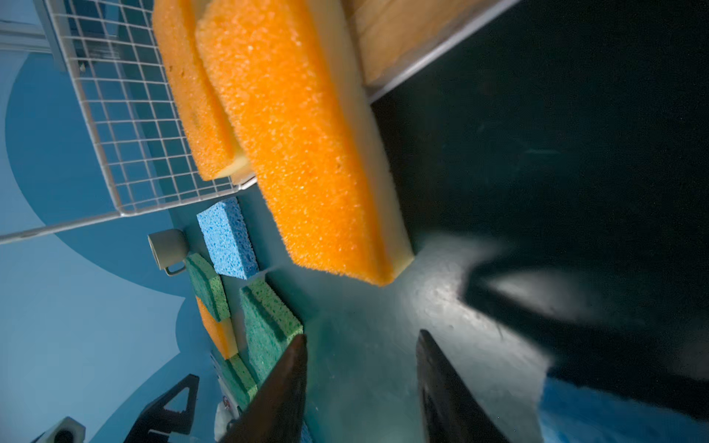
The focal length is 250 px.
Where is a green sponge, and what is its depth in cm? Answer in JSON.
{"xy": [205, 279], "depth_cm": 35.6}
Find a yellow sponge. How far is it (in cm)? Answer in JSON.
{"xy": [220, 329], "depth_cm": 38.7}
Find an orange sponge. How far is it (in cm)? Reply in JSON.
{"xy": [277, 52], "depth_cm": 8.2}
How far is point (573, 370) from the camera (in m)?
0.08
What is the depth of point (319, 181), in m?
0.09
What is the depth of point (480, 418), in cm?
6.0
